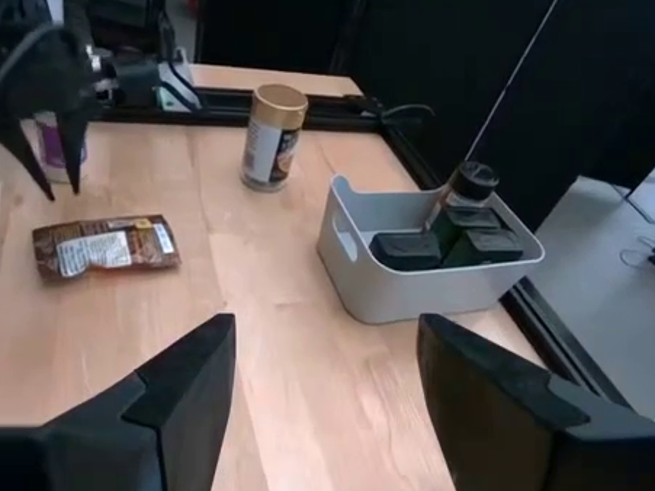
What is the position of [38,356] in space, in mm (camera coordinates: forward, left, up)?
(337, 221, -85)

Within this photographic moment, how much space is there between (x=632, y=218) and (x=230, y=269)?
9.331 feet

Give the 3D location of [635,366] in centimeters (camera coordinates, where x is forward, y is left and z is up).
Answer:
(183.5, -112.7, -44.8)

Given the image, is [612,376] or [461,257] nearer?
[461,257]

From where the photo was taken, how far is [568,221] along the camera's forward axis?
2497 millimetres

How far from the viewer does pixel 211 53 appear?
1.534m

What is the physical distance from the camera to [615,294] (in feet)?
7.004

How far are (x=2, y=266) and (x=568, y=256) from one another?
2329 mm

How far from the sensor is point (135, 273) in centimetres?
41.9

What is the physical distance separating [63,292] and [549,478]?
408 mm

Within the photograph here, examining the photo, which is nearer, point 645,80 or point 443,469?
point 443,469

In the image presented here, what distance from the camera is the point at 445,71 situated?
1462 mm

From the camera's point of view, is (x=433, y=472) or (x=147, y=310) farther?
(x=147, y=310)

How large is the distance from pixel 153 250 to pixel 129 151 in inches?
7.15

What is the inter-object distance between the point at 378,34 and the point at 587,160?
1.074 m

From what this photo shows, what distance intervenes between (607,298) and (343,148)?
187.1 cm

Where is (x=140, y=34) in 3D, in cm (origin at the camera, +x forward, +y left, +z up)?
(49.6, 20.5, 23.1)

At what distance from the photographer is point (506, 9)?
54.39 inches

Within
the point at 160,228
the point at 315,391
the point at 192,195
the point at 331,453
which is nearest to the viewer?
the point at 331,453

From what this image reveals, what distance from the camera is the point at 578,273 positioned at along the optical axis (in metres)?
2.183

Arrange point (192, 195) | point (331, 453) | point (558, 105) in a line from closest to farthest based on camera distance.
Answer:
point (331, 453), point (192, 195), point (558, 105)

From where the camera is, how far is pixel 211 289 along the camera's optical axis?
43.1cm

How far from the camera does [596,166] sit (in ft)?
8.948
